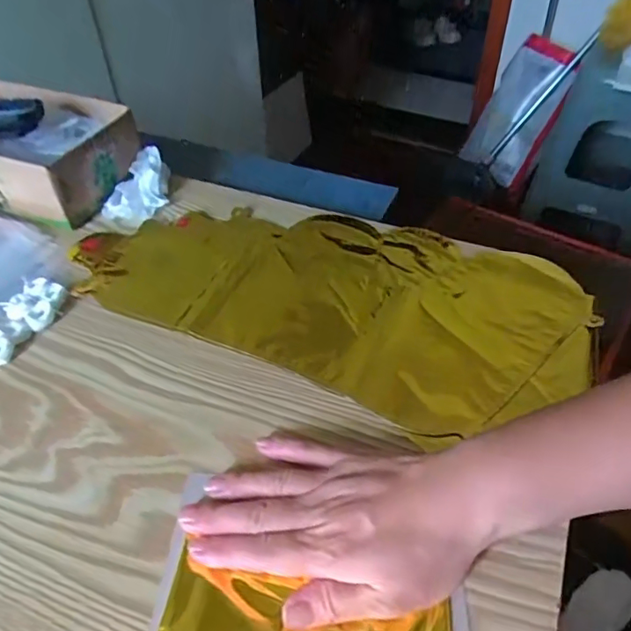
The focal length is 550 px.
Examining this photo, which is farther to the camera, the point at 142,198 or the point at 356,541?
the point at 142,198

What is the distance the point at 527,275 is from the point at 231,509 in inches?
12.38

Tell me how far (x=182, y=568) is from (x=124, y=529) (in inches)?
1.90

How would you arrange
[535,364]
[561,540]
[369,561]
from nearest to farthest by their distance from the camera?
[369,561]
[561,540]
[535,364]

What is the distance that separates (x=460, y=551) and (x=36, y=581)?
231 mm

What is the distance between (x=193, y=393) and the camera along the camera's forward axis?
1.299 feet

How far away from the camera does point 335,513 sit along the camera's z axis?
0.968 feet

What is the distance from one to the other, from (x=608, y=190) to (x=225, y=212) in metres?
1.72

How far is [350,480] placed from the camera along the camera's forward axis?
12.19 inches

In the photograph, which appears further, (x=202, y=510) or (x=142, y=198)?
(x=142, y=198)

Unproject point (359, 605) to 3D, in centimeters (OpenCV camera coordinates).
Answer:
(2.2, 14.4, 27.3)

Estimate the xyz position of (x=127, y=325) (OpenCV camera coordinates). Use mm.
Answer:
(-151, 8, 446)

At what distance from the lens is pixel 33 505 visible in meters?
0.34

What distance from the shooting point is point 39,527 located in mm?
331

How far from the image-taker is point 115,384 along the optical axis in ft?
1.33

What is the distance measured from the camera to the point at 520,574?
29.9 centimetres

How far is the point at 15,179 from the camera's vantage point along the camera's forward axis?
0.52 metres

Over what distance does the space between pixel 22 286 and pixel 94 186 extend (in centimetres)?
14.6

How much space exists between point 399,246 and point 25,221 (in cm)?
36.6

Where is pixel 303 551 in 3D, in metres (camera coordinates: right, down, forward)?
(-0.006, 0.123, 0.289)

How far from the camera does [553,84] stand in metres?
2.02

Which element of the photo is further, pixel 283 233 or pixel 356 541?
pixel 283 233

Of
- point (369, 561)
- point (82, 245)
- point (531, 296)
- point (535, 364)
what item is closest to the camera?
point (369, 561)
